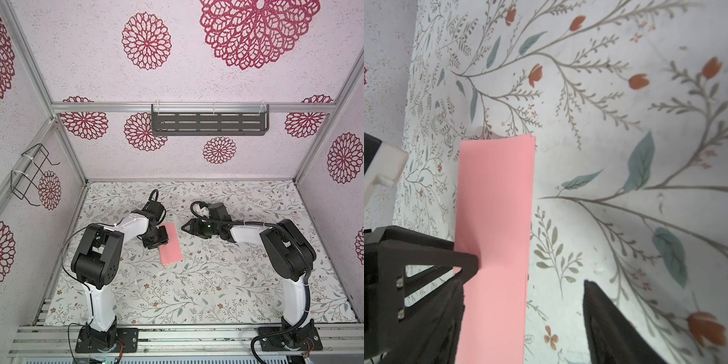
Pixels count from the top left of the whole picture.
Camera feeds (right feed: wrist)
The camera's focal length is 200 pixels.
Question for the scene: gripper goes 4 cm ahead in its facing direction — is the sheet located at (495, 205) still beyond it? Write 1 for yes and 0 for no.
1
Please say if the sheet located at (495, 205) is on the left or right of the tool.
left
